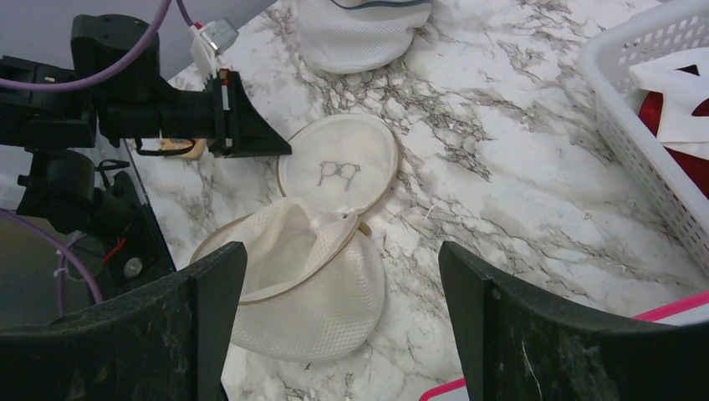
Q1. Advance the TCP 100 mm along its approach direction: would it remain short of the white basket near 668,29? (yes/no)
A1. yes

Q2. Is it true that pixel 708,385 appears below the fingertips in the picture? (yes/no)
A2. yes

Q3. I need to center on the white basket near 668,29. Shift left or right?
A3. right

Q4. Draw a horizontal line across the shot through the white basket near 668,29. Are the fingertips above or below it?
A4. below

